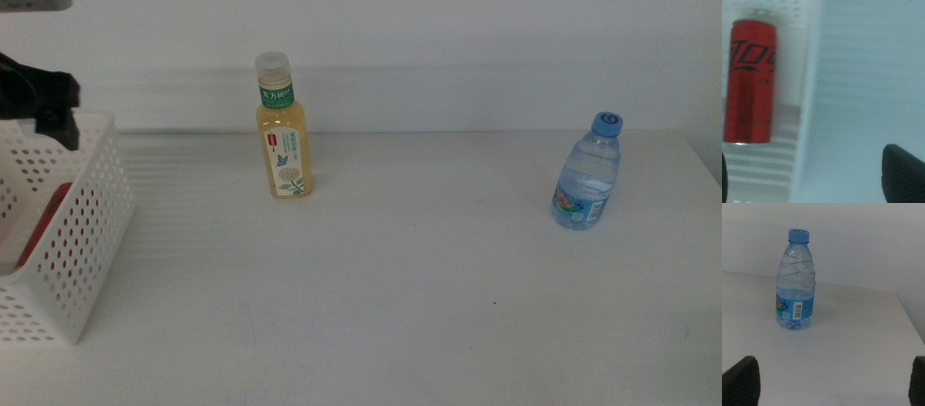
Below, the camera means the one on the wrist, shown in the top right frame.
In the real world, how wide is the red soda can near <750, 84>?
A. 1.1 inches
B. 2.0 inches
Answer:
B. 2.0 inches
What is the length of the red soda can near <750, 84> at its widest or tallest, whichever is longer?
A. 5.4 inches
B. 2.8 inches
C. 10.5 inches
D. 20.5 inches
Answer:
A. 5.4 inches
